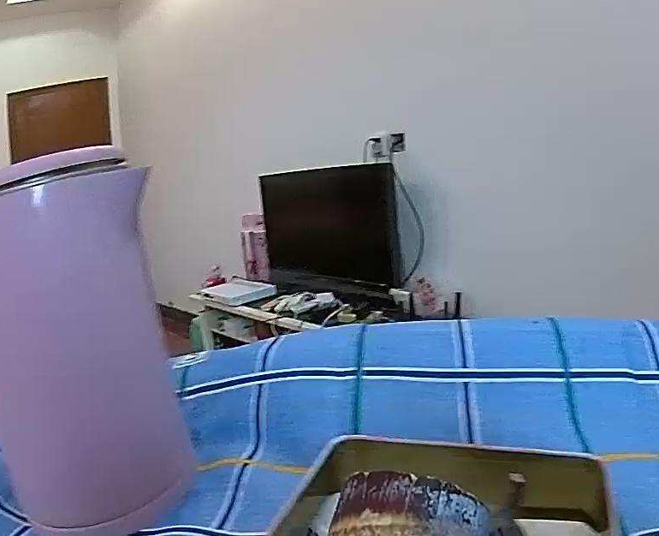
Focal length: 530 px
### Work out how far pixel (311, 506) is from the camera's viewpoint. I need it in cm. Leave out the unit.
24.4

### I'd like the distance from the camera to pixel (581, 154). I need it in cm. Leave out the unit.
136.7

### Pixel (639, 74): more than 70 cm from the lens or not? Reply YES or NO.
YES

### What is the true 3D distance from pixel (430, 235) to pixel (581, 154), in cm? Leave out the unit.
63.6

